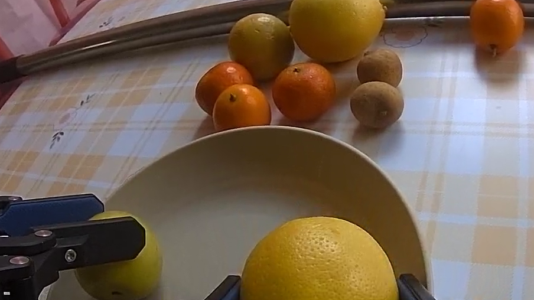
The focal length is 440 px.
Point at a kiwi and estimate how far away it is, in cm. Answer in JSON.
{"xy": [375, 102], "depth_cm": 23.9}
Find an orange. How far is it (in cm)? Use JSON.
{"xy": [303, 88], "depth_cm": 25.6}
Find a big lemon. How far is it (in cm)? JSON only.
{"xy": [319, 299], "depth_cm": 11.0}
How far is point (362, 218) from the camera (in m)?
0.205
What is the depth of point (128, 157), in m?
0.304
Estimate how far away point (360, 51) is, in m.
0.288
